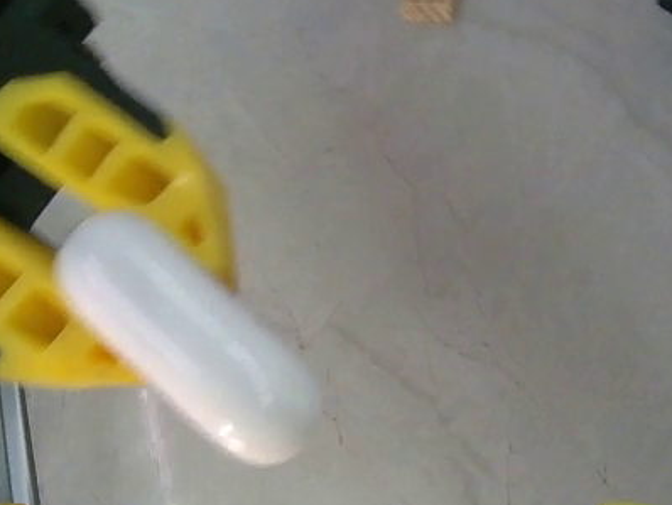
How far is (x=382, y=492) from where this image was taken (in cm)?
29.4

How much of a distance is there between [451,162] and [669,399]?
0.15 metres

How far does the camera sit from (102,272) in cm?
11.3

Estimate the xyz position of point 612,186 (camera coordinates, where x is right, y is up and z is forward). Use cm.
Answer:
(13.7, 3.2, 33.8)

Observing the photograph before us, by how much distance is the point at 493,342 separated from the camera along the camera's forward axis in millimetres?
315

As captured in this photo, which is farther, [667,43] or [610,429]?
[667,43]

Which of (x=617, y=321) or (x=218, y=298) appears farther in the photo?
(x=617, y=321)

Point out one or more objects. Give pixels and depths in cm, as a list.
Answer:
- case [193, 340]: 11.2 cm

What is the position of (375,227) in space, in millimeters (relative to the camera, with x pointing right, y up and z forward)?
(20, 13, 351)

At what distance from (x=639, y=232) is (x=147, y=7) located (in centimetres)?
33.9

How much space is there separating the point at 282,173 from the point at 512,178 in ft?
0.41

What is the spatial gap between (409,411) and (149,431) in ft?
0.42

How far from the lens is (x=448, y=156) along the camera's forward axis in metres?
0.36

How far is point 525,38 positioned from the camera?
0.39 metres

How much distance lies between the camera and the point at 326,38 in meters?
0.41

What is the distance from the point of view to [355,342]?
0.33 m

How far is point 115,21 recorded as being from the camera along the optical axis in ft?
1.49

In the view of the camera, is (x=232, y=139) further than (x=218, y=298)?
Yes
